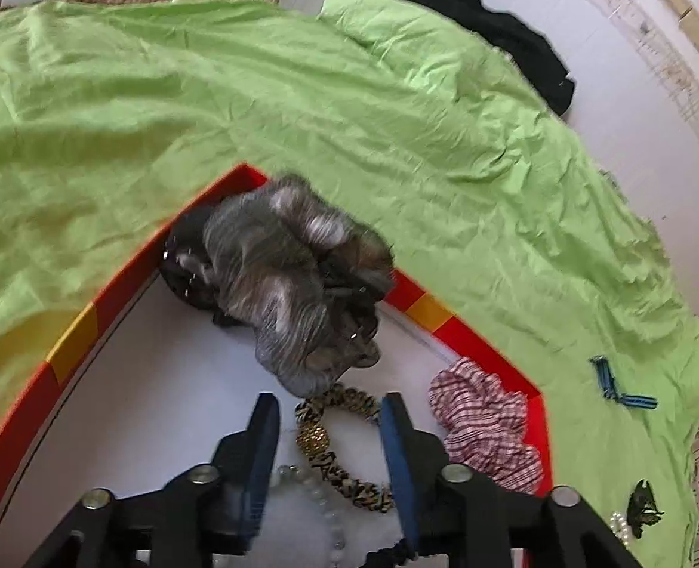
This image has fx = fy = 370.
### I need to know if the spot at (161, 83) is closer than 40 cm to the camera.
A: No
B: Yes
B: Yes

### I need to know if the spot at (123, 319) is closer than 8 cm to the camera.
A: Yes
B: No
B: No

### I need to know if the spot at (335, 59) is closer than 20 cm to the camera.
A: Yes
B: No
B: No

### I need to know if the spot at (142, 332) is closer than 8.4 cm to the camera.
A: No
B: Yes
A: No

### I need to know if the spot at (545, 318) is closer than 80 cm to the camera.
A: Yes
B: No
A: Yes

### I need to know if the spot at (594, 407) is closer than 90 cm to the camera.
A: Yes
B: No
A: Yes

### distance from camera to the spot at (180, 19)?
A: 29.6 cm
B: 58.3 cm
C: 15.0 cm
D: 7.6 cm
A: 29.6 cm

